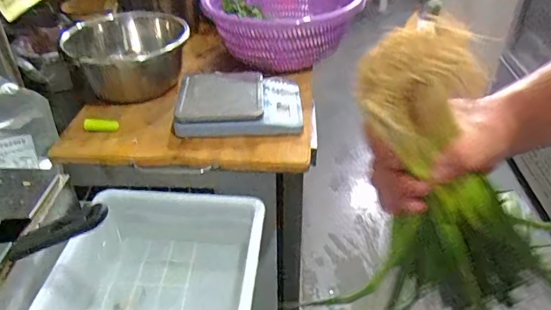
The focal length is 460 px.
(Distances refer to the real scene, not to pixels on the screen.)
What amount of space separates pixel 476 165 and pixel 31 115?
0.690 meters

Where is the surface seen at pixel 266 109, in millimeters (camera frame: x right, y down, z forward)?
(-17, -80, 803)

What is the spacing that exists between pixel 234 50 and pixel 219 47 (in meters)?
0.121

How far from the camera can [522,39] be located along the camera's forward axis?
1953 mm

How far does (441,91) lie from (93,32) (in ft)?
2.852

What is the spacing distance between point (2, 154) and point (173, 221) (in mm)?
317

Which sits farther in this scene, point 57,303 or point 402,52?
point 57,303

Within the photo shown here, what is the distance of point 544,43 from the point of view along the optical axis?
194.1 centimetres

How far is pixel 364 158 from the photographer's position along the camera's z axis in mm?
2217

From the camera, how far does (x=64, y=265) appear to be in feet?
2.000

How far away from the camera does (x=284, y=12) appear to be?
1177 mm

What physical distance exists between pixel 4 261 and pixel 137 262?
0.215 meters

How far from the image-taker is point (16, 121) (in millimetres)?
750

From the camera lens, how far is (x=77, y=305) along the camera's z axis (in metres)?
0.622

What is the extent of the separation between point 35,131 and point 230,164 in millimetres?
344

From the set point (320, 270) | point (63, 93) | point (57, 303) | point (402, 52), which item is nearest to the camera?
point (402, 52)

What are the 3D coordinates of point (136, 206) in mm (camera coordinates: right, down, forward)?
(-224, 82, 725)

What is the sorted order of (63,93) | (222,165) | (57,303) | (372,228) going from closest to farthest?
1. (57,303)
2. (222,165)
3. (63,93)
4. (372,228)

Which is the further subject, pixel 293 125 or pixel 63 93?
pixel 63 93

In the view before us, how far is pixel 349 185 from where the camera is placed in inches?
82.91

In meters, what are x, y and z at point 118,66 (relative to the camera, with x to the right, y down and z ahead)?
(-0.290, -0.164, 0.831)

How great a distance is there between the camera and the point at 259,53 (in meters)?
0.950
